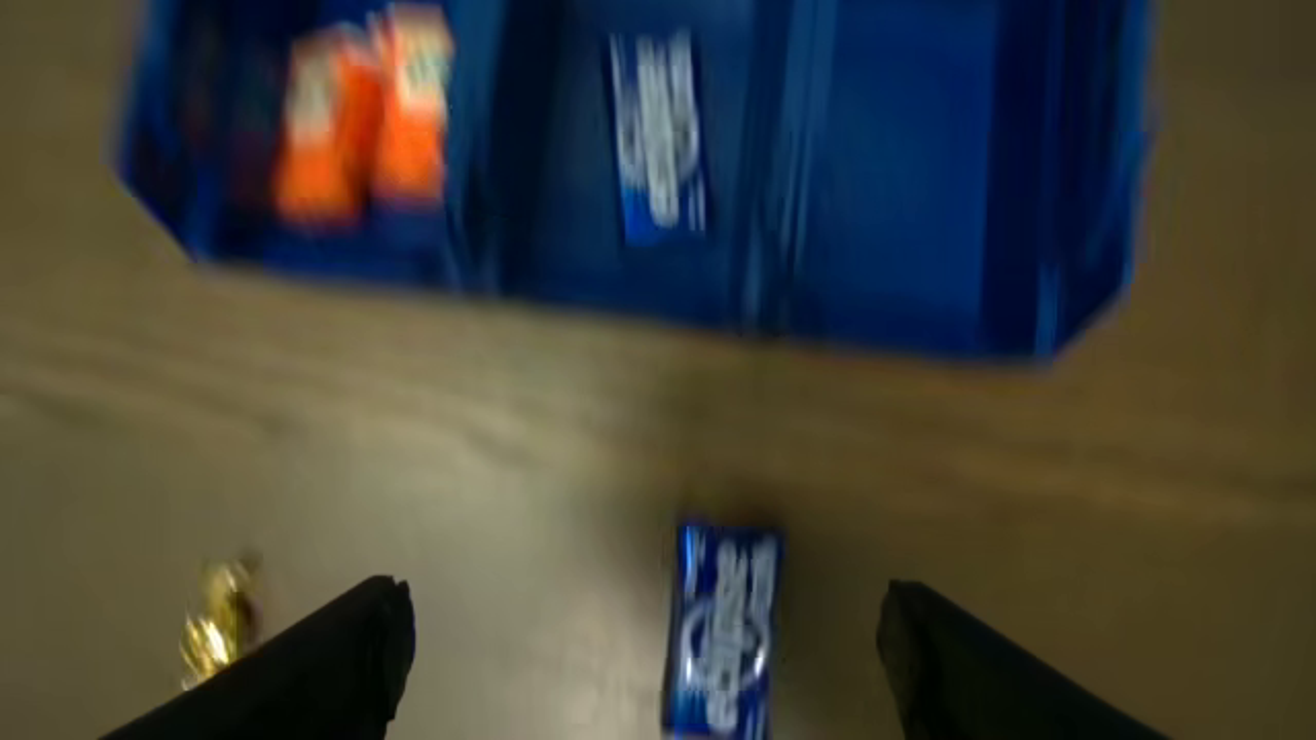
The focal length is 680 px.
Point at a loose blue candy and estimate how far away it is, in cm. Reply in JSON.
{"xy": [724, 625], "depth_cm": 22.9}
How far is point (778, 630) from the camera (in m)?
0.25
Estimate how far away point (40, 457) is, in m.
0.26
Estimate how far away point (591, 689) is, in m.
0.25
